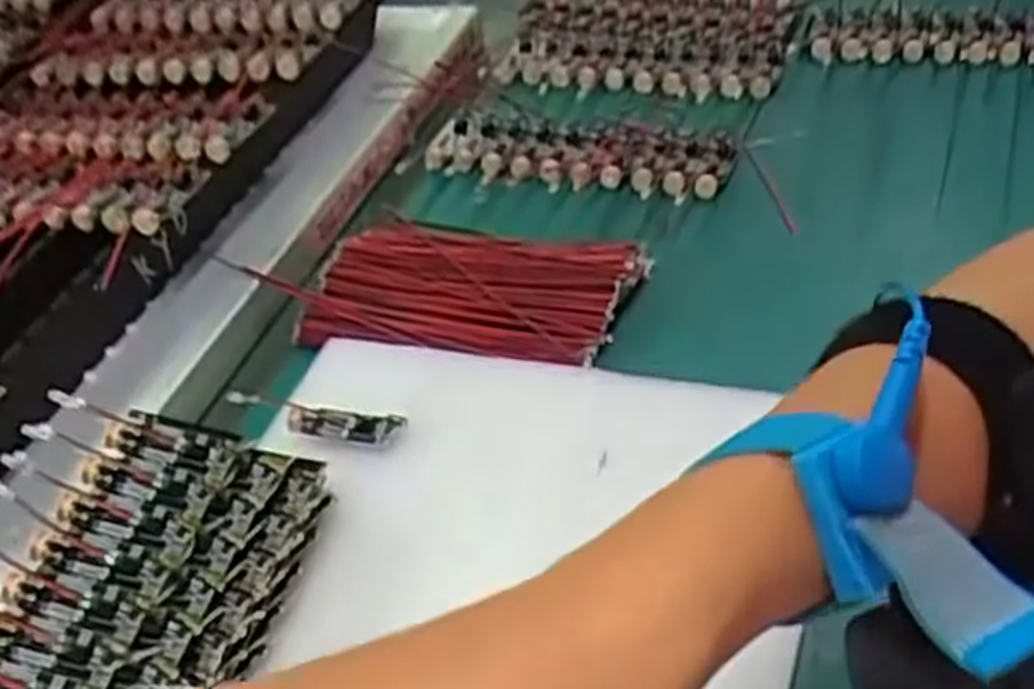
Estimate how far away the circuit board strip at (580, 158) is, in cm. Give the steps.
Edges: (429, 142), (732, 172)
Real size ≈ 15.1 cm
Size in the image = √((732 - 429)² + (172 - 142)²) = 304 px
Focal length ≈ 1060 px
Depth = focal length × real size / size in the image = 1060 × 15.1 / 304 = 52.7 cm
